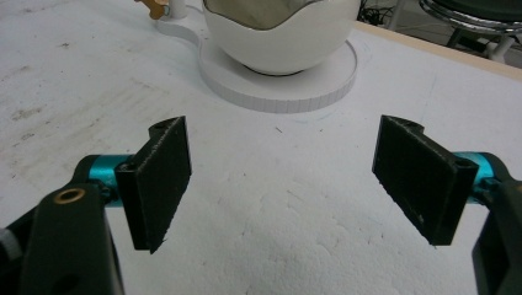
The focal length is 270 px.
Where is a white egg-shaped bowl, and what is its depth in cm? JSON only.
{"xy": [281, 46], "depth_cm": 20.1}
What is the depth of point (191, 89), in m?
0.256
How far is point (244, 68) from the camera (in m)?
0.259
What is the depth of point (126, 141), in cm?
20.9
